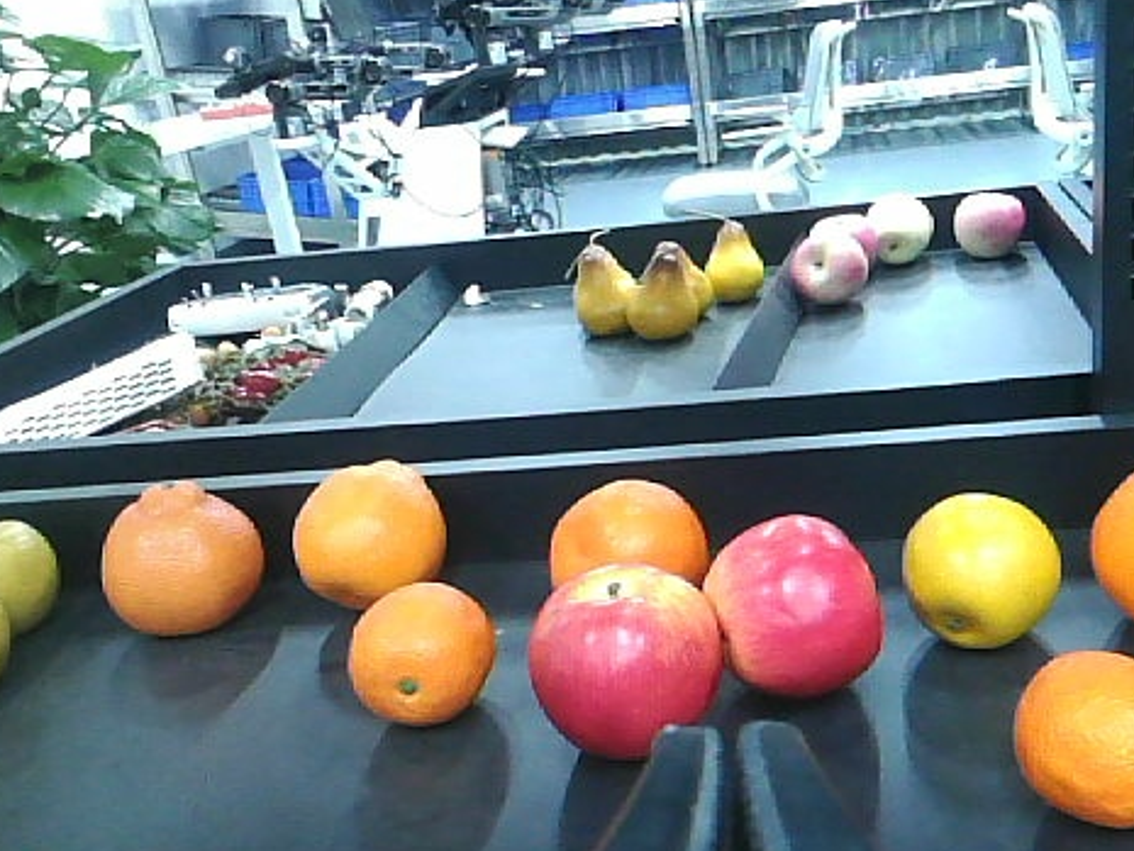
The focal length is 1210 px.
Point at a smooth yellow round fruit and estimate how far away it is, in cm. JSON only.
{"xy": [984, 569], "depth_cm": 63.2}
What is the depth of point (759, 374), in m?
1.135
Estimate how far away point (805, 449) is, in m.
0.791
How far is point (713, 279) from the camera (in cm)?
139.0
